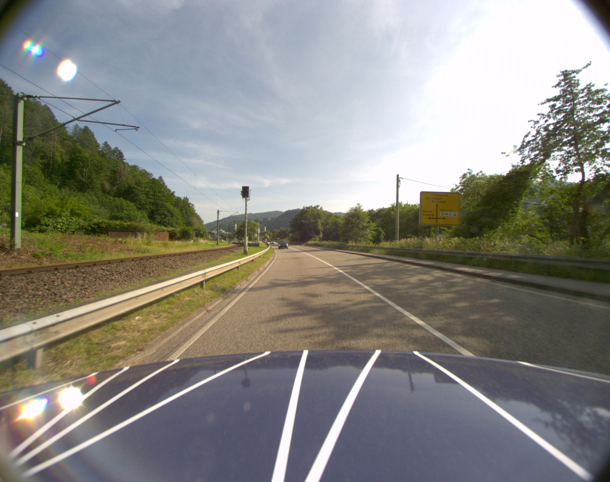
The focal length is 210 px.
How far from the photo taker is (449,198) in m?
14.3

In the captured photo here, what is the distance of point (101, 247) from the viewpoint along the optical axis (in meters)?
14.9

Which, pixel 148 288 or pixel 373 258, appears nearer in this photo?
pixel 148 288

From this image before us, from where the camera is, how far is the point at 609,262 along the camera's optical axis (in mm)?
5556

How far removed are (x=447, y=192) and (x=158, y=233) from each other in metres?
43.4

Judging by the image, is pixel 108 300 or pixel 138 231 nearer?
pixel 108 300

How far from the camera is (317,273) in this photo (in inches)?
417

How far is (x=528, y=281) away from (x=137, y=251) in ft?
76.8

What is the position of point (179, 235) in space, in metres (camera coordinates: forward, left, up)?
(45.91, 27.18, 1.71)

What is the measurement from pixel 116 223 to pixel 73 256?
3536 cm

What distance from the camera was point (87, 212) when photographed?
17.9 m

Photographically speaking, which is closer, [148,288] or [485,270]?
[148,288]

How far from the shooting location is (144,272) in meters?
8.46

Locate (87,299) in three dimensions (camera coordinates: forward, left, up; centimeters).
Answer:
(550, 562, -144)

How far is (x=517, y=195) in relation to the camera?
55.7ft

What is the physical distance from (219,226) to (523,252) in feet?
147

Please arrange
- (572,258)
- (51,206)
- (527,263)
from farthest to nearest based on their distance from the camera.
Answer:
(51,206)
(527,263)
(572,258)

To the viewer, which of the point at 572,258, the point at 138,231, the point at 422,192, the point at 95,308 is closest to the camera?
the point at 95,308

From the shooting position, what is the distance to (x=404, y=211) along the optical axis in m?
55.0

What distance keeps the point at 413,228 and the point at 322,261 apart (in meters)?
38.1

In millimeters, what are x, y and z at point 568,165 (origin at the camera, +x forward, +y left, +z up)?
(13570, -16611, 4910)

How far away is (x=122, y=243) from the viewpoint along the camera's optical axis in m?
18.6

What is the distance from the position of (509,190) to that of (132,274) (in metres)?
24.9
